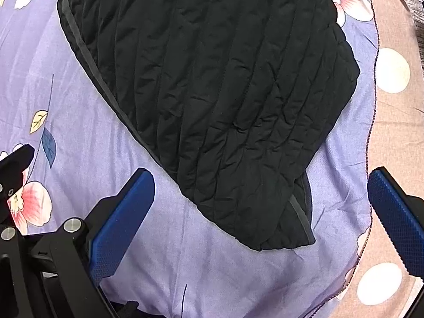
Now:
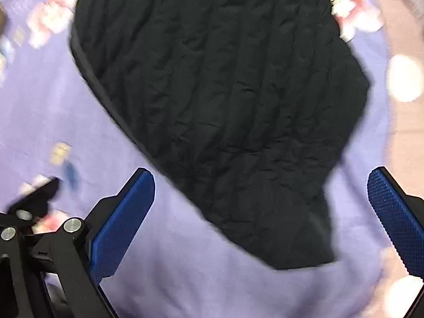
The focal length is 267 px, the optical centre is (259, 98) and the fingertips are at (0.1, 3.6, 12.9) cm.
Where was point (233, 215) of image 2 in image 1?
[215, 193]
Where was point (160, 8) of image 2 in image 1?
out of view
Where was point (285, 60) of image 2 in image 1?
[282, 41]
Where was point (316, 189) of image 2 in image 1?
[298, 172]
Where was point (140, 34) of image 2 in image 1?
[136, 1]
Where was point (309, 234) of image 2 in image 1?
[289, 217]
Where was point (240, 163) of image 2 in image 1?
[227, 140]
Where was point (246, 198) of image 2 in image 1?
[229, 177]
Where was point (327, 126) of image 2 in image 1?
[314, 110]
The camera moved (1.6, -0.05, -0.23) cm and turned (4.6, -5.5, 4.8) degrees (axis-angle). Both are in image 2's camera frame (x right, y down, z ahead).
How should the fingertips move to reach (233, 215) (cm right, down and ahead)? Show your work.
Match in image 1: (215, 193)
Lens distortion: large, but it mostly cancels out here
Without the rotation = (215, 193) rotated by (-4.6, 5.5, -4.8) degrees = (249, 219)
Parallax in x = 249 - 233 = 16 px
Pixels from centre = 249 - 259 = -10 px
Depth = (focal length * move right - pixels from centre * move ahead) / parallax = (267 * 1.6 - (-10) * (-0.23)) / 16 = (427.2 - 2.3) / 16 = 424.9 / 16 = 26.6 cm
Right of the camera: about -2.7 cm
Down from the camera: about 12.6 cm
From the fingertips = (right, down, depth) - fingertips = (-2.7, 12.6, 26.6) - (0.1, 3.6, 12.9) = (-2.8, 9.0, 13.7) cm
If I closed now, would that point be between the fingertips? no
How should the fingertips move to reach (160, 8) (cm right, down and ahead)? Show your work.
Match in image 1: out of view, so can't triangulate
Depth by eye: about 20.5 cm
Right of the camera: about -8.3 cm
Down from the camera: about -7.6 cm
From the fingertips = (right, down, depth) - fingertips = (-8.3, -7.6, 20.5) - (0.1, 3.6, 12.9) = (-8.4, -11.2, 7.6) cm
If I closed now, would that point be between the fingertips? no
